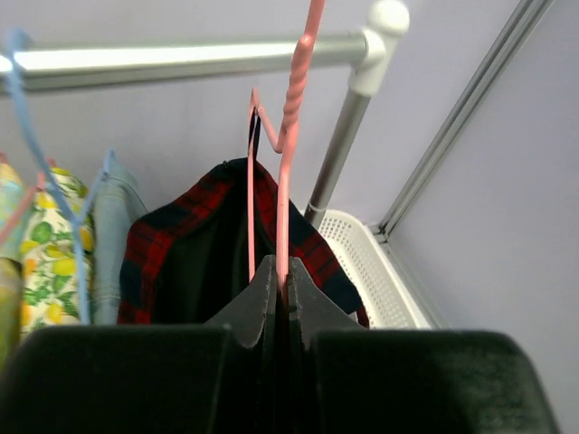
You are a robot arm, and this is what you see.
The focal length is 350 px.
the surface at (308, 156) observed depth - 0.654 metres
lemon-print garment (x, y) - (45, 258)
